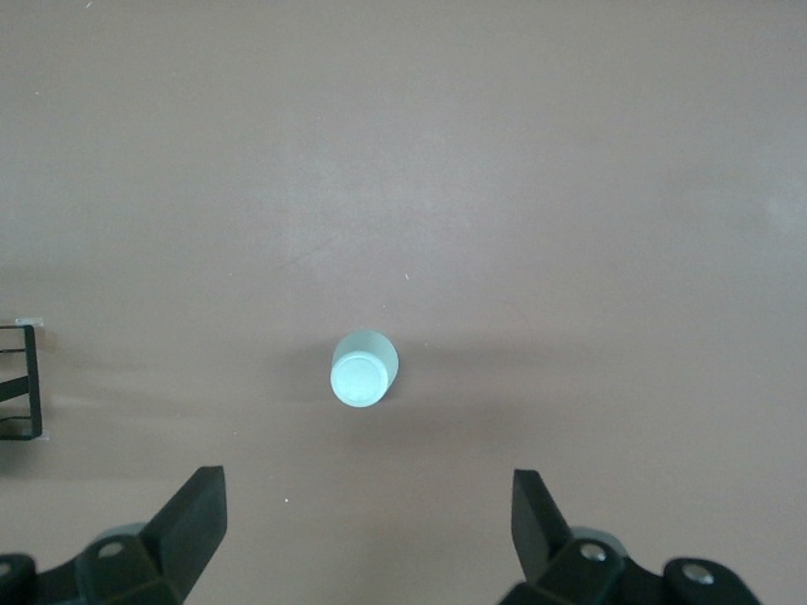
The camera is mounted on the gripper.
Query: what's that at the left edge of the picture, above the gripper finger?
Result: part of a black frame
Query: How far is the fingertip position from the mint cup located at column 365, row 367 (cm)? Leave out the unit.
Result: 30.7
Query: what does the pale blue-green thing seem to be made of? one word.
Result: plastic
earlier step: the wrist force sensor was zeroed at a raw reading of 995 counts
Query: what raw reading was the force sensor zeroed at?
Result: it was zeroed at 995 counts.
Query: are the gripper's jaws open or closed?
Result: open, spread wide apart
